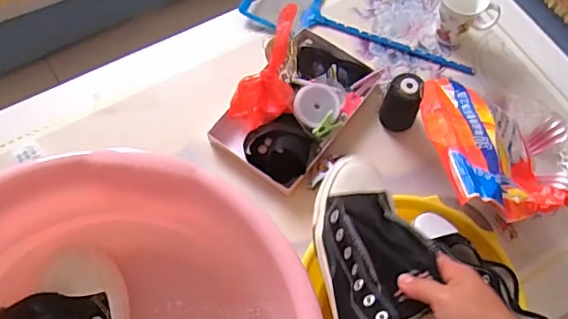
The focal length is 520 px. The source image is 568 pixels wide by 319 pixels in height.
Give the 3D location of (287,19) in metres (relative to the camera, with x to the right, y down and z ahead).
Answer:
(0.006, -0.228, 0.850)

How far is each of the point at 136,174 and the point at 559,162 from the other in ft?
2.390

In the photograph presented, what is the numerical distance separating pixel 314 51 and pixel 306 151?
0.227 metres

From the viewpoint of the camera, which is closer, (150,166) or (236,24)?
(150,166)

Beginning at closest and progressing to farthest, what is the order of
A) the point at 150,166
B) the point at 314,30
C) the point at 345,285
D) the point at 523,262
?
the point at 150,166 → the point at 345,285 → the point at 523,262 → the point at 314,30

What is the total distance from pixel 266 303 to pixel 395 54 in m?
0.667

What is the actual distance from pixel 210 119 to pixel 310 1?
32.2cm

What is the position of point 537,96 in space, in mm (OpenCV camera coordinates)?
(469, -117, 955)

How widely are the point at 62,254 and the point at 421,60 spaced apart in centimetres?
73.1

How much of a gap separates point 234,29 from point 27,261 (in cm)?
63.7

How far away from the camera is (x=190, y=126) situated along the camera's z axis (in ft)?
3.141

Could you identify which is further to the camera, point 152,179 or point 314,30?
point 314,30

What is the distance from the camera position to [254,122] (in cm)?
89.4

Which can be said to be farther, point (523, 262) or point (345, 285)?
point (523, 262)

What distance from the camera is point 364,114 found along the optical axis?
0.933 m

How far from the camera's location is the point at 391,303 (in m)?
0.506

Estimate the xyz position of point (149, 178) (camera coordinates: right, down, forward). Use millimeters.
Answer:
(-125, 18, 492)

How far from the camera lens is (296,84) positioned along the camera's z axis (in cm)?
94.3

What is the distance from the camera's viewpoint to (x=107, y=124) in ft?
3.051

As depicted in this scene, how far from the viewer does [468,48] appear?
1027 mm

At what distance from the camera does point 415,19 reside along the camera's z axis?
3.430 feet

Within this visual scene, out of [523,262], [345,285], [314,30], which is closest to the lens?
[345,285]

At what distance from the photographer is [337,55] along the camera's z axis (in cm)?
97.6
